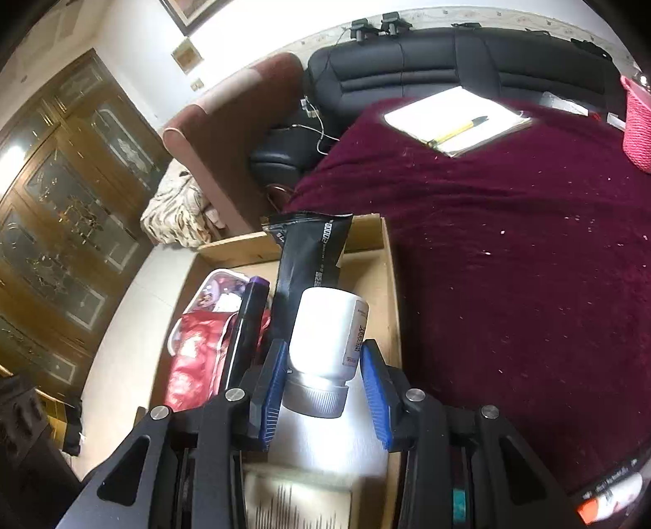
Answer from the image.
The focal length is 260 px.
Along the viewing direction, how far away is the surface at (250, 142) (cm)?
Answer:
114.0 centimeters or so.
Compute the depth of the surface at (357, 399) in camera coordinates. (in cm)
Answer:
About 14.5 centimeters.
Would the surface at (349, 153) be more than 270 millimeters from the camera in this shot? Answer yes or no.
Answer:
yes
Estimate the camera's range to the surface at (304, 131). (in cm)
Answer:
I'd say 114.0 centimeters.
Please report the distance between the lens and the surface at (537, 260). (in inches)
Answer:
Maybe 6.4 inches.
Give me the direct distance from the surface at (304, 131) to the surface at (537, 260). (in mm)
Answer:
They're about 1210 millimeters apart.
